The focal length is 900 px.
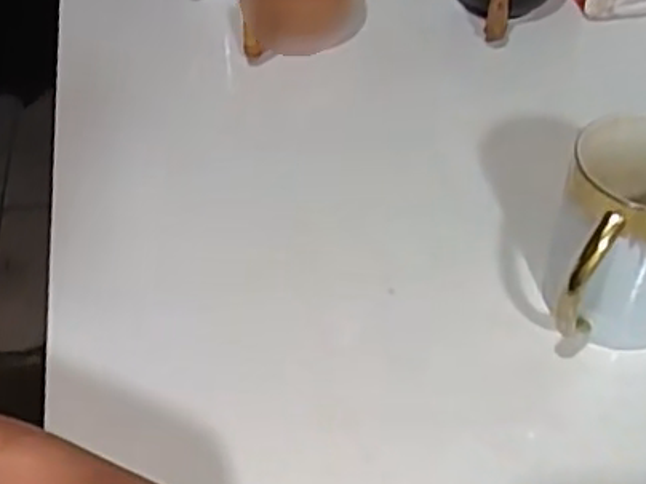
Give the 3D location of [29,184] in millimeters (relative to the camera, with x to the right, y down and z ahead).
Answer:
(-637, -123, 1893)

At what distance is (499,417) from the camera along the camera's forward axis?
48.0 centimetres

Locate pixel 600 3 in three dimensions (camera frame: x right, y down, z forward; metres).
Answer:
(0.210, -0.183, 0.703)

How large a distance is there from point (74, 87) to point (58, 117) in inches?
1.22

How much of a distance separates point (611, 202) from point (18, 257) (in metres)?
1.623

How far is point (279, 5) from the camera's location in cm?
64.0

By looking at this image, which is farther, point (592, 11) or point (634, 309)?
point (592, 11)

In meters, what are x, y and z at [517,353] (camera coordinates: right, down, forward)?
(0.102, 0.058, 0.503)

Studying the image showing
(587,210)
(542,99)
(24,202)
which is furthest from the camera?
(24,202)

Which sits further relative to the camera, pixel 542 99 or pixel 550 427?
pixel 542 99

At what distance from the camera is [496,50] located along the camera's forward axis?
68.4 centimetres

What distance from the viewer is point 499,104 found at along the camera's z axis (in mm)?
637

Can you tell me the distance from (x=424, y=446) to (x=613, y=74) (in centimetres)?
36.2

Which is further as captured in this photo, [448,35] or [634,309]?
[448,35]

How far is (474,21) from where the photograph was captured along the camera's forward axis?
69.8 centimetres

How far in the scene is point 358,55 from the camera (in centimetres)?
67.5

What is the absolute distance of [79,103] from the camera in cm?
67.8

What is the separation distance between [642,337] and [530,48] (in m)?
0.275

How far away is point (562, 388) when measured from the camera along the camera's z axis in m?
0.488

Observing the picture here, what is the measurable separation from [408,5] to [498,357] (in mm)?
330

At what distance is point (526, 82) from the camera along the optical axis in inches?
26.10

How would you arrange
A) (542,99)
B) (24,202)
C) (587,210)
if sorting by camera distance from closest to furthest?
(587,210)
(542,99)
(24,202)

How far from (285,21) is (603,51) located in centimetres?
24.5
